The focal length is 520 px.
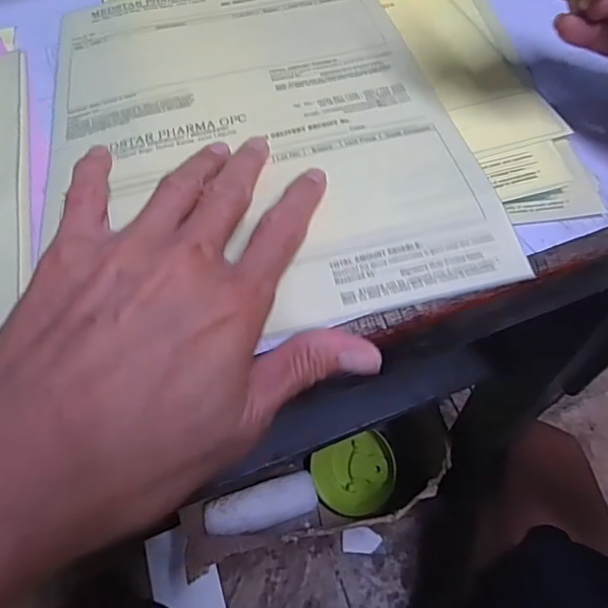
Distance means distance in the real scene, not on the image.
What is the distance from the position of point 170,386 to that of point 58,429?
3.1cm

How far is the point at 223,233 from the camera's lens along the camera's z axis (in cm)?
19.9

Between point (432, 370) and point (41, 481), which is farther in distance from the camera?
point (432, 370)

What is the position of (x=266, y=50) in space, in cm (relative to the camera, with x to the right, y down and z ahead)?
(-2.3, -15.7, 30.1)

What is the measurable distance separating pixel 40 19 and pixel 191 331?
306mm

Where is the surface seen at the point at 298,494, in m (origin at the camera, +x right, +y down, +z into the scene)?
(-0.008, 0.297, 0.901)

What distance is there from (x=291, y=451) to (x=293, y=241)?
0.35 meters

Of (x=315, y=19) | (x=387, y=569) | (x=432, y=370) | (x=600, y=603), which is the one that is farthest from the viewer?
(x=387, y=569)

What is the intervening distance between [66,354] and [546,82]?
0.28 m

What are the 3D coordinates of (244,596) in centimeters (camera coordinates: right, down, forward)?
(-9.2, 44.2, 89.3)

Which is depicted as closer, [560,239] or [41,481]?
[41,481]

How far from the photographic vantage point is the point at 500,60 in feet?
0.93

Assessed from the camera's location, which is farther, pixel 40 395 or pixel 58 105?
pixel 58 105

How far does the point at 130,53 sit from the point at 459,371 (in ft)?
1.34

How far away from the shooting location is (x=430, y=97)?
272 millimetres

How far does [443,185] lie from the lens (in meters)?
0.24

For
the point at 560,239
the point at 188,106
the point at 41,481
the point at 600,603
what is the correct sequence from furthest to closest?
1. the point at 600,603
2. the point at 188,106
3. the point at 560,239
4. the point at 41,481

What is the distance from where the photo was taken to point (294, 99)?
10.88 inches

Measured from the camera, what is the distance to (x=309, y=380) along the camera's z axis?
199mm

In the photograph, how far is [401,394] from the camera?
0.52 meters

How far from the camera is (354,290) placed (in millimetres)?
222

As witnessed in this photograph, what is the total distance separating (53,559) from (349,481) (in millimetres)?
827

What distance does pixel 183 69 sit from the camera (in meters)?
0.30
